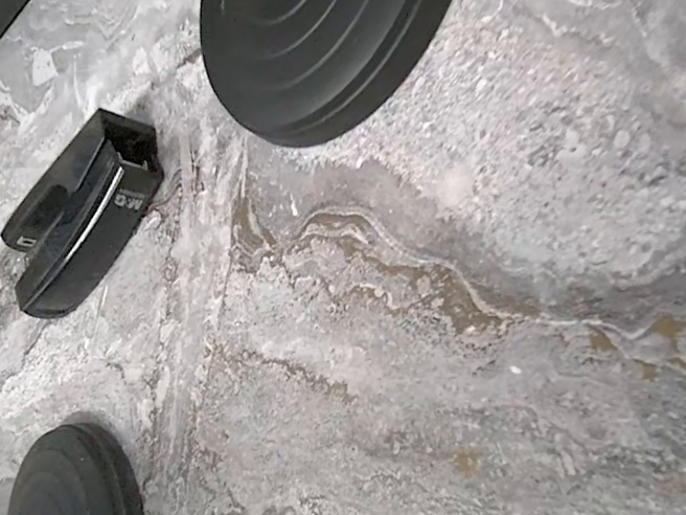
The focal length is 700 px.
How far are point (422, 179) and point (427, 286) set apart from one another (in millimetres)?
31

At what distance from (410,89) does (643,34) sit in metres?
0.071

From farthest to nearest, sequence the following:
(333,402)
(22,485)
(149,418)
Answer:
1. (22,485)
2. (149,418)
3. (333,402)

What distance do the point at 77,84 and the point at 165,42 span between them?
0.082 meters

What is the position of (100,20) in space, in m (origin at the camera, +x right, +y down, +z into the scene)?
(-0.129, -0.113, 0.383)

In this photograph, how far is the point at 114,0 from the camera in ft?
1.237

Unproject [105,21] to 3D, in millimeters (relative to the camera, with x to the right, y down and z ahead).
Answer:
(-126, -112, 381)

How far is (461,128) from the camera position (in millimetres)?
218

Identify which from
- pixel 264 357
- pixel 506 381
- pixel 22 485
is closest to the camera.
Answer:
pixel 506 381

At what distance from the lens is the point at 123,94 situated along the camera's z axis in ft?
1.171

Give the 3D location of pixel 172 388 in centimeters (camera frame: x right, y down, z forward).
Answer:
(-7.4, 5.3, 29.3)

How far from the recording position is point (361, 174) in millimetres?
242

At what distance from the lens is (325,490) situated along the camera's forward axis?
8.87 inches

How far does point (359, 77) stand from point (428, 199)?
4.3cm

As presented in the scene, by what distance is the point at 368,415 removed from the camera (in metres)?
0.220

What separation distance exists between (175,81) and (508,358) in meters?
0.207

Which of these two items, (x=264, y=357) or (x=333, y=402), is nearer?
(x=333, y=402)

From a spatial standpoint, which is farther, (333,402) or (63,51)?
(63,51)

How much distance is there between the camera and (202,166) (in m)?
0.303

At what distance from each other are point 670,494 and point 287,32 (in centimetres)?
17.7

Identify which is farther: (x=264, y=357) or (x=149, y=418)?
(x=149, y=418)

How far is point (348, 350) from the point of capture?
23.1 cm

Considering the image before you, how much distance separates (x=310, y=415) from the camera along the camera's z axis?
0.777ft
